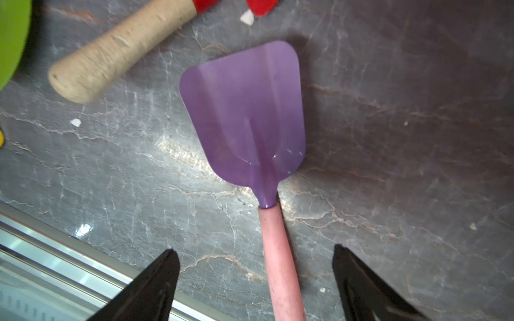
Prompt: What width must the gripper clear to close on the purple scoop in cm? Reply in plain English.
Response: Width-wise, the purple scoop comes in at 7.1 cm.

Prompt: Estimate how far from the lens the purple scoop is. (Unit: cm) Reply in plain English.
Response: The scene depth at the purple scoop is 12.5 cm.

